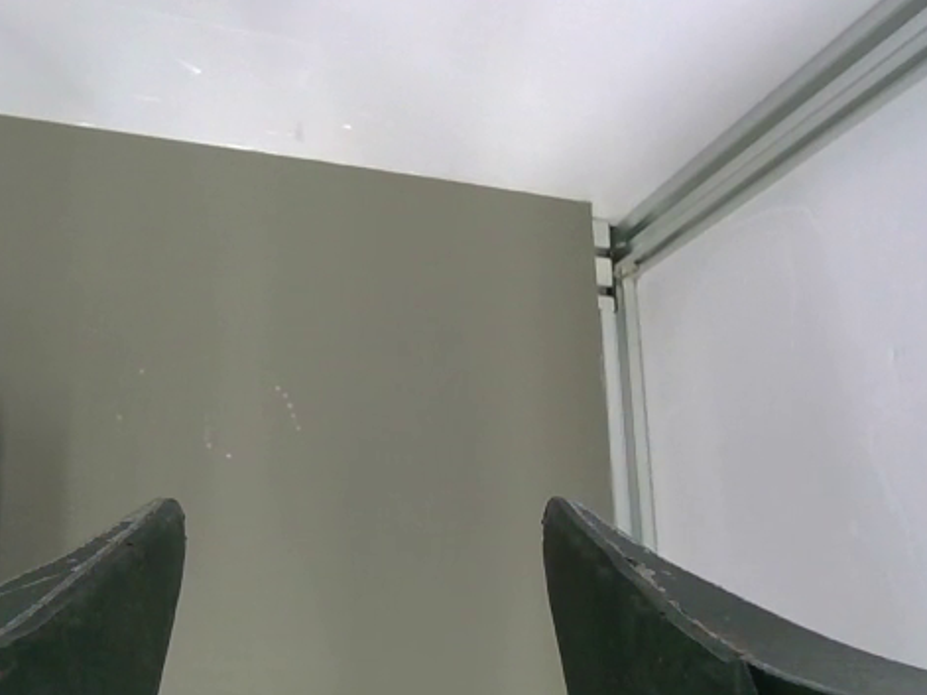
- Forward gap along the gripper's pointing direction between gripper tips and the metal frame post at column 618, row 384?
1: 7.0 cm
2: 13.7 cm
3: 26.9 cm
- 3
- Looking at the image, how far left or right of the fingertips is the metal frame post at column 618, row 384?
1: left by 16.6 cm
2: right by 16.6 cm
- 2
